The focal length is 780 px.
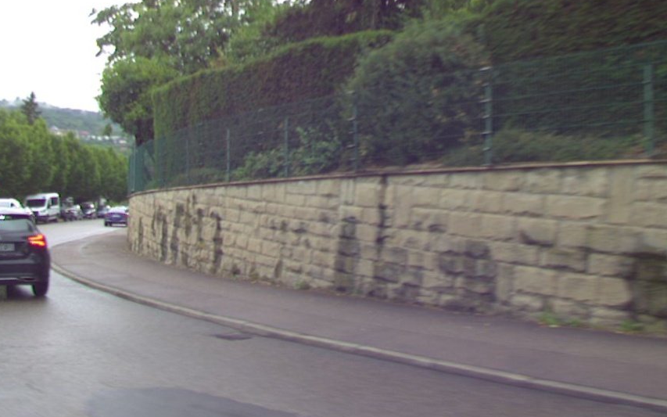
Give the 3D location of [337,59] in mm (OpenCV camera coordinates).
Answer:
(51, -2440, 13042)

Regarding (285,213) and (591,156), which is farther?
(285,213)

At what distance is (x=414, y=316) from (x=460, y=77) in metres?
3.19

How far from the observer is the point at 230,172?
16.4 meters

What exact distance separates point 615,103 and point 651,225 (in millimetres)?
1660

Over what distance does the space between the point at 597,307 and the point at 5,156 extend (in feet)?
167

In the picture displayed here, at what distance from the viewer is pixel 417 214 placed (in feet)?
35.8

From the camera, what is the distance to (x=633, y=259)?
8.73m

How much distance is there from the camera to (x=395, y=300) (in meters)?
11.2

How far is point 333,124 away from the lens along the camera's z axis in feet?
43.1

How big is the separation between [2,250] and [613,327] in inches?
320

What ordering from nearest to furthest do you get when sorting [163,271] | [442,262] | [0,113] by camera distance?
[442,262] < [163,271] < [0,113]

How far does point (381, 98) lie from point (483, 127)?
1635 mm

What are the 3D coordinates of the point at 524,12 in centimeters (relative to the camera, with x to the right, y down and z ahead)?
(250, -252, 1040)

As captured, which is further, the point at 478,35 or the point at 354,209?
the point at 354,209

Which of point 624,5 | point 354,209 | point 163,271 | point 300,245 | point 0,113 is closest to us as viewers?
point 624,5

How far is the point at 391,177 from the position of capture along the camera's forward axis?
37.1ft

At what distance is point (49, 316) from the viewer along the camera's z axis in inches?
429

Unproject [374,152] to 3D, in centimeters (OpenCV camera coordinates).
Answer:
(62, -84, 1211)

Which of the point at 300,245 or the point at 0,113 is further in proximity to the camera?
the point at 0,113

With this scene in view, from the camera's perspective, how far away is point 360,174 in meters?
12.1

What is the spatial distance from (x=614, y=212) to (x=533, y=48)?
2533 mm

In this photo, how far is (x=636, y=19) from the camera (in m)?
9.29
